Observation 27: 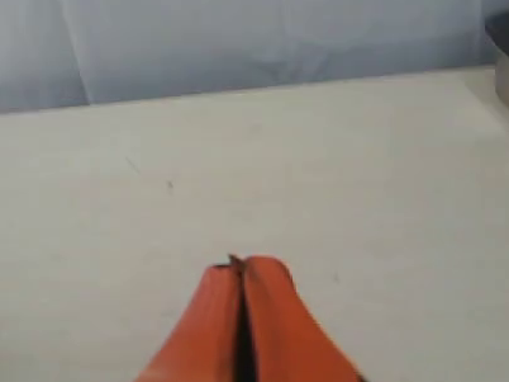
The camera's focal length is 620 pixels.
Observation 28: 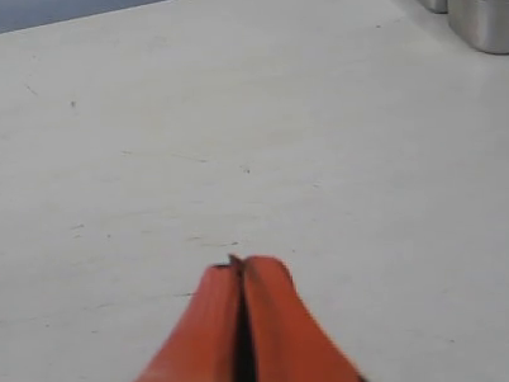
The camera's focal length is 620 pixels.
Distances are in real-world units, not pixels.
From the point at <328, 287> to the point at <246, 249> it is 5.4cm.
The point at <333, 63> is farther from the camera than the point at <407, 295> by 18.4cm.
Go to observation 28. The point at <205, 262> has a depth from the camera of 35.5cm.
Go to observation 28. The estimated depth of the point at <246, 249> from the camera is 35.8cm.
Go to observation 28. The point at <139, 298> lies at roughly 34.1cm from the camera.
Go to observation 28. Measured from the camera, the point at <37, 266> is 37.0cm away.
